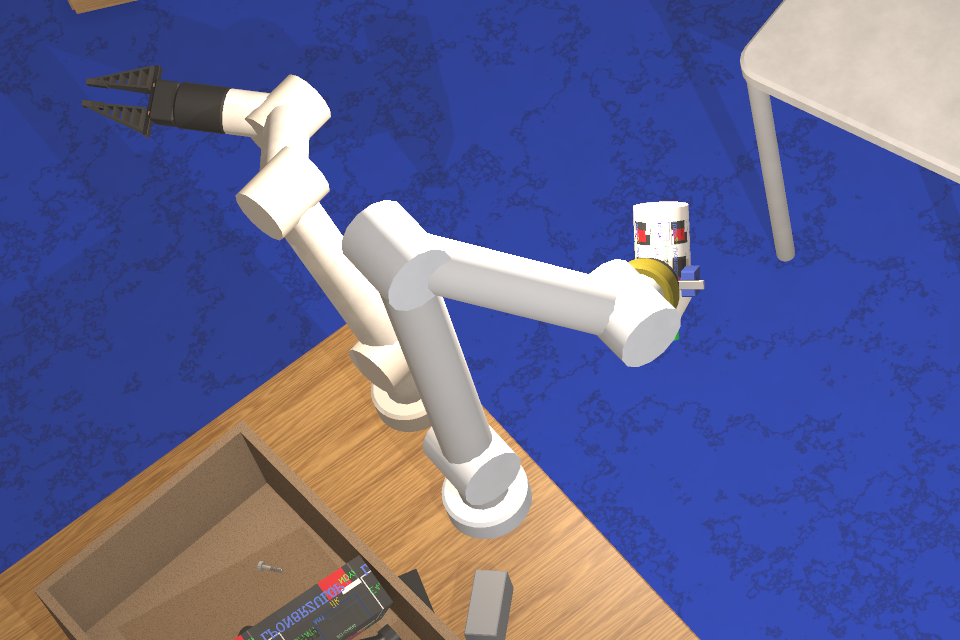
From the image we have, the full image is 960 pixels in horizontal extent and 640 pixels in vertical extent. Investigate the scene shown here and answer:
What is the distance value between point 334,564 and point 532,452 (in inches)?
35.03

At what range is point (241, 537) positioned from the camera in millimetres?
3004

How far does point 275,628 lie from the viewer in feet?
9.06

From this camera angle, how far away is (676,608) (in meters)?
3.63

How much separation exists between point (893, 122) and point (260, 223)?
1005 millimetres

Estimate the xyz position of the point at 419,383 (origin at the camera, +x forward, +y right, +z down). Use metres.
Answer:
(2.716, -0.063, 0.066)

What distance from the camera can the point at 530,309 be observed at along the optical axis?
258.4 cm

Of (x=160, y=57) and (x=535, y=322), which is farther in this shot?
(x=160, y=57)

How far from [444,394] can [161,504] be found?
401 mm

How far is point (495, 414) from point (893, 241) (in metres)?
0.65

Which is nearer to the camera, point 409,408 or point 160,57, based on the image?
point 409,408

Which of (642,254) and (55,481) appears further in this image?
(55,481)

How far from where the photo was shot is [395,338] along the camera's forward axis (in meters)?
2.94

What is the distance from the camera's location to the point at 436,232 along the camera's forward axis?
4.07m

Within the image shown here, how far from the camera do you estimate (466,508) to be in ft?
9.61

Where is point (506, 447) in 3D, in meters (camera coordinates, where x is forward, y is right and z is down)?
(2.853, 0.029, 0.140)

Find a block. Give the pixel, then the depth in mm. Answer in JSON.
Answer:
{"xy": [489, 606], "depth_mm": 2847}

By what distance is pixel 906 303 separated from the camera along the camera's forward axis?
3828 mm
